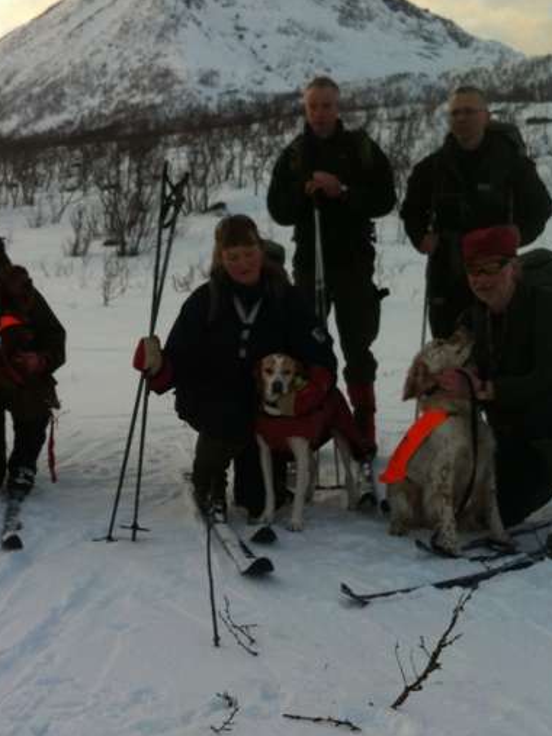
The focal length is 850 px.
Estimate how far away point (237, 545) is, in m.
3.842
